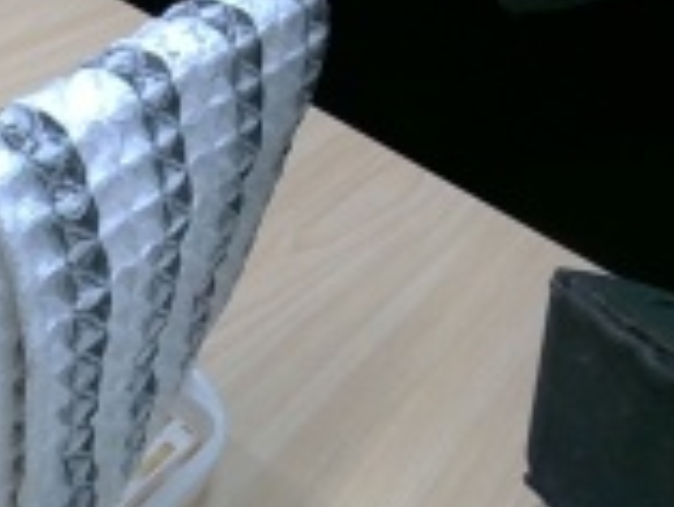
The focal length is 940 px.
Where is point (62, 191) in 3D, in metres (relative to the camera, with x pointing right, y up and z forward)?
(-0.050, 0.011, 0.165)

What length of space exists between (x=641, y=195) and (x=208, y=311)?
91.0cm

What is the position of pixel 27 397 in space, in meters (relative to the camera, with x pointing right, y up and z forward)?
(-0.057, -0.027, 0.167)

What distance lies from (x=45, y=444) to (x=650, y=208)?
1.007 m

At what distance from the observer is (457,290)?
0.501 meters

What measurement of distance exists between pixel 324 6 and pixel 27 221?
0.121m

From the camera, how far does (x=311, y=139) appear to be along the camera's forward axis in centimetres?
56.5

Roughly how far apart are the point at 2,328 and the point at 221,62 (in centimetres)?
8.3

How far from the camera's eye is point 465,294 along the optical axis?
0.499 meters

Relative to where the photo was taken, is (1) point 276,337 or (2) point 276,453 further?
(1) point 276,337

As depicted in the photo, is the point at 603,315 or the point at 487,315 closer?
the point at 603,315

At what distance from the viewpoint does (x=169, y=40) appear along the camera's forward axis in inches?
7.92

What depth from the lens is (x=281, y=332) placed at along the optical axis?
0.432m

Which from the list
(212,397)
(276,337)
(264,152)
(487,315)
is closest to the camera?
(264,152)

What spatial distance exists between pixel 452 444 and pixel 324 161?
19.7 cm

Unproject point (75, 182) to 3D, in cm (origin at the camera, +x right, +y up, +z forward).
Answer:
(-4.8, 1.3, 16.8)

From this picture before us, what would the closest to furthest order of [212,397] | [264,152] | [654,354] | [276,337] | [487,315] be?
[654,354] → [264,152] → [212,397] → [276,337] → [487,315]

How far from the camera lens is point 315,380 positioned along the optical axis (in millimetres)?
418

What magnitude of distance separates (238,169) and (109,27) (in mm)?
403

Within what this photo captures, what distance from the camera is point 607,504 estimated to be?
0.301ft

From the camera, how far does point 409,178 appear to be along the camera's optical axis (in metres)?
0.566

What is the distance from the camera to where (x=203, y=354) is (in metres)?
0.407
